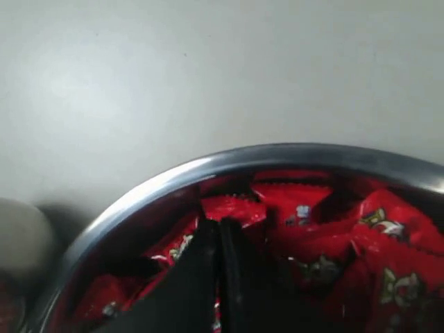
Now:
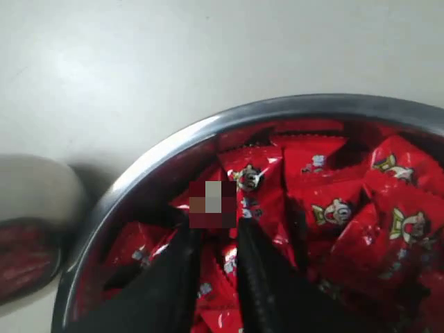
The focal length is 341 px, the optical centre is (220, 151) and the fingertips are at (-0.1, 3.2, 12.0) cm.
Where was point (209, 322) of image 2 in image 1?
out of view
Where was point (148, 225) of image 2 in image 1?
[120, 277]
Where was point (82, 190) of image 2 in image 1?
[51, 234]
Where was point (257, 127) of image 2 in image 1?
[240, 174]
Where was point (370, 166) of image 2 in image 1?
[358, 219]
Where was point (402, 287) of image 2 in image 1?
out of view
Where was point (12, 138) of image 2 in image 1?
out of view
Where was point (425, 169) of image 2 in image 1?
[417, 225]
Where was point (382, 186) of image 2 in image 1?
[372, 244]
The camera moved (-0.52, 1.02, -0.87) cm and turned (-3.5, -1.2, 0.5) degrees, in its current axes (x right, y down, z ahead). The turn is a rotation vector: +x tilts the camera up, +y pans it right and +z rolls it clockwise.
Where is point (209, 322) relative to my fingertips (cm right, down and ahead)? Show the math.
In image 1: out of view, so can't triangulate
Estimated depth: about 15.3 cm
Right of the camera = (x - centre x) * depth / focal length = (209 - 220) * 15.3 / 341 = -0.5 cm
Down from the camera = (y - centre y) * depth / focal length = (322 - 151) * 15.3 / 341 = 7.7 cm
From the fingertips = (right, down, depth) - fingertips = (-0.5, 7.7, 15.3) - (-0.1, 3.2, 12.0) = (-0.4, 4.5, 3.3) cm
Would the fingertips close on that exact spot? no
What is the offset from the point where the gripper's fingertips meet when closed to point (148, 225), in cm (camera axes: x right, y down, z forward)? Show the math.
In image 1: (120, 277)
Lens distortion: small
Without the rotation = (120, 277) rotated by (3.5, 1.2, -0.5) degrees = (131, 254)
Parallax in y = 254 - 225 = 29 px
Pixels from centre = 254 - 151 = 103 px
Depth = (focal length * move down - pixels from centre * move ahead) / parallax = (341 * 1.02 - 103 * (-0.87)) / 29 = (347.82 - (-89.61)) / 29 = 437.43 / 29 = 15.1 cm
Right of the camera = (x - centre x) * depth / focal length = (148 - 220) * 15.1 / 341 = -3.2 cm
Down from the camera = (y - centre y) * depth / focal length = (225 - 151) * 15.1 / 341 = 3.3 cm
From the fingertips = (right, down, depth) - fingertips = (-3.2, 3.3, 15.1) - (-0.1, 3.2, 12.0) = (-3.1, 0.1, 3.1) cm
Would the fingertips close on that exact spot? no
